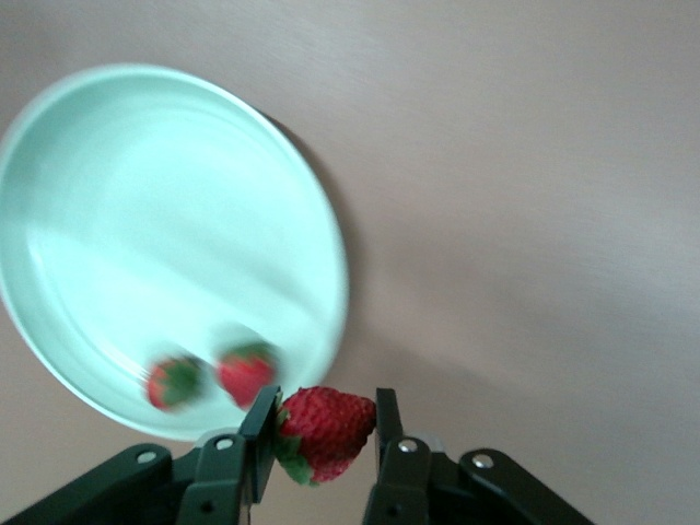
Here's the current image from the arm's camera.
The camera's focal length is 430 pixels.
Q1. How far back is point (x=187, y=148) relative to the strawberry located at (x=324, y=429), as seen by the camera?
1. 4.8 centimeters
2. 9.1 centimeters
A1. 2

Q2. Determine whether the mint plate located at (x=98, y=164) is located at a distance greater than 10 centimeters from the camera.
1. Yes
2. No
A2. 1

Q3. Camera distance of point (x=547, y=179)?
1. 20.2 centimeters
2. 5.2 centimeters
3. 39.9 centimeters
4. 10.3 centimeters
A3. 1

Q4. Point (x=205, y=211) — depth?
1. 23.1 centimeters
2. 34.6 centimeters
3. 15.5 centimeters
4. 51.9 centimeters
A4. 1

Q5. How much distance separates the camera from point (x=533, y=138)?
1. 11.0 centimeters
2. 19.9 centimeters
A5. 2

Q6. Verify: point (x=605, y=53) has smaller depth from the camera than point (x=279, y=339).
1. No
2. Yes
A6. 2

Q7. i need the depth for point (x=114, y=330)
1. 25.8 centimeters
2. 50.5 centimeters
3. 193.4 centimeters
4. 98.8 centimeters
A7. 1

